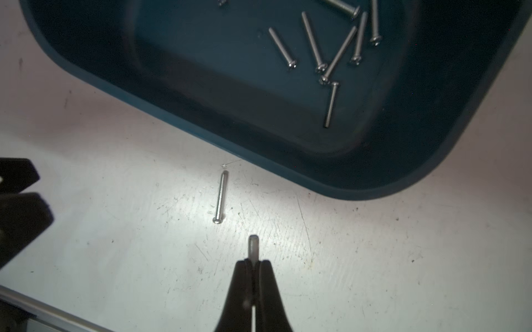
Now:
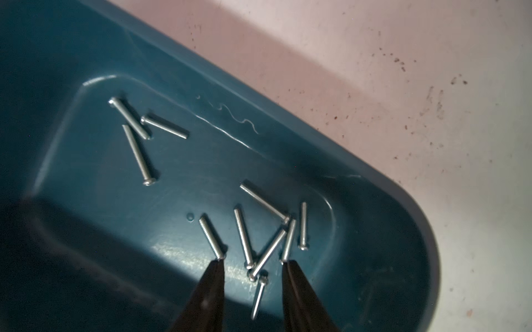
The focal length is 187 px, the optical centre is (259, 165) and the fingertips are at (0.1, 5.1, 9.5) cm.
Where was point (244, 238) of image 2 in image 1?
[312, 40]
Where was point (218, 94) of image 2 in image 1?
out of view
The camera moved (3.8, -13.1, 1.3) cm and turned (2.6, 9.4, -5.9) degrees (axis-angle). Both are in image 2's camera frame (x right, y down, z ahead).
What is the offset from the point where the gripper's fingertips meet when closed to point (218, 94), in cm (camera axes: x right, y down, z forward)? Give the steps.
Match in image 1: out of view, so can't triangulate
Depth by eye: about 8.8 cm
Right of the camera: about -1.9 cm
Down from the camera: about -3.2 cm
From the fingertips = (right, down, depth) - fingertips = (-1.9, -3.2, 8.8) - (0.1, 5.1, 9.5) = (-2.0, -8.3, -0.7) cm
Would the fingertips close on that exact spot? no
